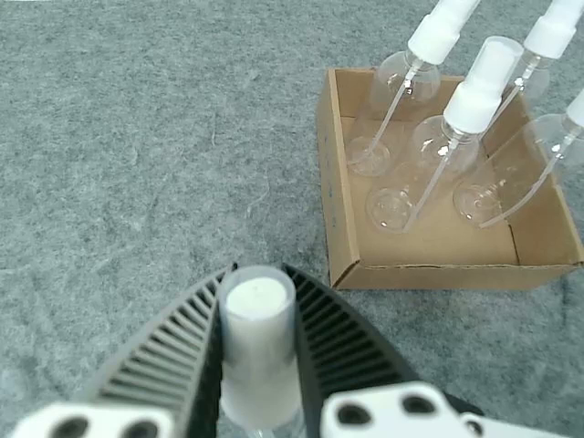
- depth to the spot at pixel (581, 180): 37.2 cm
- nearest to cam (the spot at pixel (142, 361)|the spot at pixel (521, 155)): the spot at pixel (142, 361)
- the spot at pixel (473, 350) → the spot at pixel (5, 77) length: 46.2 cm
